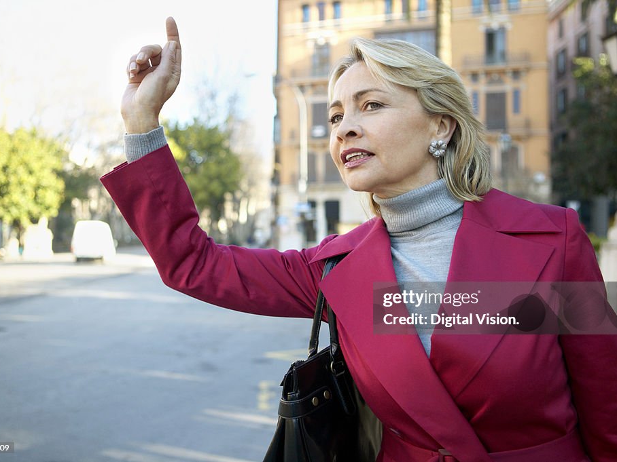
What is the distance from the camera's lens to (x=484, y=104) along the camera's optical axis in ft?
124

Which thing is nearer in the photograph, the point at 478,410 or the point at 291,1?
the point at 478,410

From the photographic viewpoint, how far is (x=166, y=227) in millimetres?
1652

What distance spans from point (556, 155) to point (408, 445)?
32.2 m

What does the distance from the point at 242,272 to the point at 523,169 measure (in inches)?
1161

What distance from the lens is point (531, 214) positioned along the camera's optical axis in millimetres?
1684

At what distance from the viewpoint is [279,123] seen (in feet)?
139

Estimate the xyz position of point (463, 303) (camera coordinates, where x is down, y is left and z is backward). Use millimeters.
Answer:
(191, -408, -1581)

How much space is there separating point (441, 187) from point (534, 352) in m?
0.53

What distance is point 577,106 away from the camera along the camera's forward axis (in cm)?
2408

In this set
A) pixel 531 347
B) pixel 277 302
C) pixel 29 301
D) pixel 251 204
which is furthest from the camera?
pixel 251 204

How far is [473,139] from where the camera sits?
1.81 m

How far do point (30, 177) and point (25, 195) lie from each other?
3.20ft

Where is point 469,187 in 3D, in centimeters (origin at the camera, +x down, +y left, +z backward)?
(-13, -48, -181)

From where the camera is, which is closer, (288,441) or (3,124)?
(288,441)

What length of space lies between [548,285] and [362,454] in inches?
27.9

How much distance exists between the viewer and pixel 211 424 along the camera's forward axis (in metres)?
4.81

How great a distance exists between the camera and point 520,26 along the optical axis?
37.2m

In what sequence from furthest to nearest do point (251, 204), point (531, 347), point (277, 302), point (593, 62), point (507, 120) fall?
point (251, 204) → point (507, 120) → point (593, 62) → point (277, 302) → point (531, 347)

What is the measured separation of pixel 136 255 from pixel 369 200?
135 feet

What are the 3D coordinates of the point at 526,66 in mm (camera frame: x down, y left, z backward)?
(-10073, -13285, -36733)

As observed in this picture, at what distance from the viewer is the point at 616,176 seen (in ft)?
74.3
